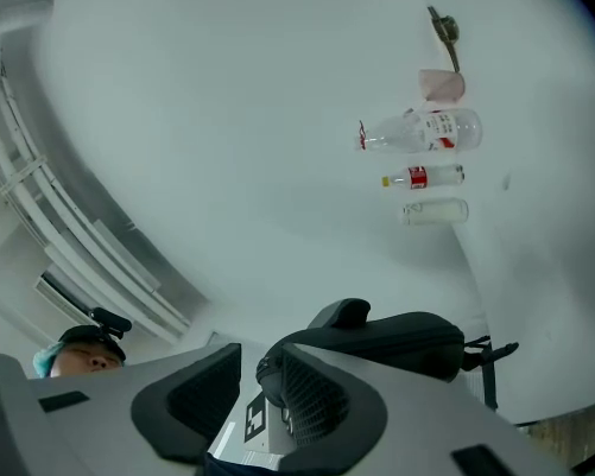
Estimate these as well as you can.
Estimate depth: the square marker.

5.2in.

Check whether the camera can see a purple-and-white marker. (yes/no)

No.

Judging from the image, how far is the spot at pixel <263, 332> from the spot at pixel <235, 120>?

57.2in.

At what distance from the camera does the spot at pixel <164, 254> appear?

52.2in.

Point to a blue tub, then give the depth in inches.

I don't see a blue tub.

